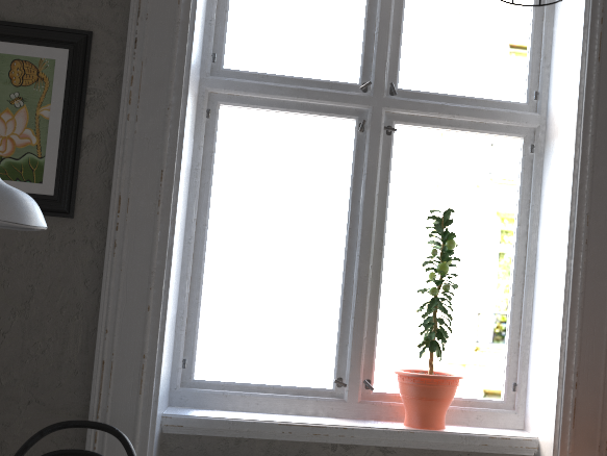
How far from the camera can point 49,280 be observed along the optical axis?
307 cm

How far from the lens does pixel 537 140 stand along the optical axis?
3558 mm

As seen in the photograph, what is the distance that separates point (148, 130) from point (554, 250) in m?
1.49

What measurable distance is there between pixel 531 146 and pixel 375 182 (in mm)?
639

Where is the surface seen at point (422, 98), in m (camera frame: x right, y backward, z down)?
(0.46, -3.57, -0.50)

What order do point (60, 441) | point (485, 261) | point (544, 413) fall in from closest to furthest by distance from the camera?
point (60, 441) → point (544, 413) → point (485, 261)

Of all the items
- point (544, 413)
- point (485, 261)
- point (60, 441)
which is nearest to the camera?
point (60, 441)

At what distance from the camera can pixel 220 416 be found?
3243 millimetres

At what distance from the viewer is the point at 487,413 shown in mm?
3475

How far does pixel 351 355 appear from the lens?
3.47 meters

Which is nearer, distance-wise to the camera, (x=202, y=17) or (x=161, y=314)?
(x=161, y=314)

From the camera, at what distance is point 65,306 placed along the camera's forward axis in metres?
3.07

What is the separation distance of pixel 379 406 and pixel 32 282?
1.31 metres

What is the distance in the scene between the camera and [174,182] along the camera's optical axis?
10.2 ft

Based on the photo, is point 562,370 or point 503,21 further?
point 503,21

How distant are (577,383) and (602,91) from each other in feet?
3.38

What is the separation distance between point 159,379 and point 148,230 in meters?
0.49

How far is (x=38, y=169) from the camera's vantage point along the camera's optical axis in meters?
3.09

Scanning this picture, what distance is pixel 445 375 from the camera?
11.1 feet

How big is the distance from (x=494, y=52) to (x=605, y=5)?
4133 millimetres

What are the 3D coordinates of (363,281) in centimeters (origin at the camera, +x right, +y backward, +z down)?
(23, -349, 20)

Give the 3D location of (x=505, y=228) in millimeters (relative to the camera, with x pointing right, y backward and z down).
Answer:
(1593, -7169, 3)

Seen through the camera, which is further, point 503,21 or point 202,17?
point 503,21
